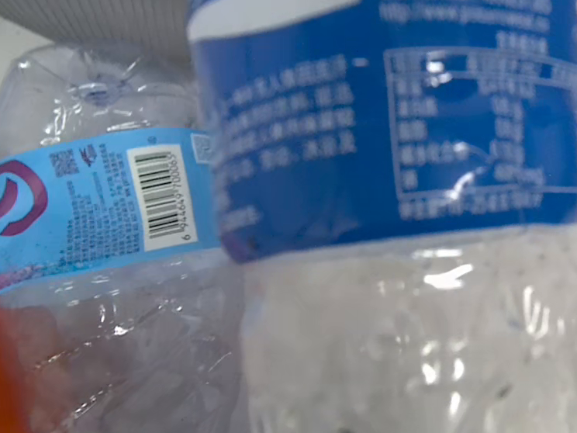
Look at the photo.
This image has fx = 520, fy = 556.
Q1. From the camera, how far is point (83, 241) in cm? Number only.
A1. 22.6

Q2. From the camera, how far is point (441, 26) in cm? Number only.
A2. 6.0

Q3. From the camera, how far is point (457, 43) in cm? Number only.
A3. 6.0

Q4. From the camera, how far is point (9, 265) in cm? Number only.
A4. 23.0

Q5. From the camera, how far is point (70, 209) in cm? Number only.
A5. 23.0

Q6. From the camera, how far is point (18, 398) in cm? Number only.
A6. 22.2

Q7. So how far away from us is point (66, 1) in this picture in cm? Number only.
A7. 22.7

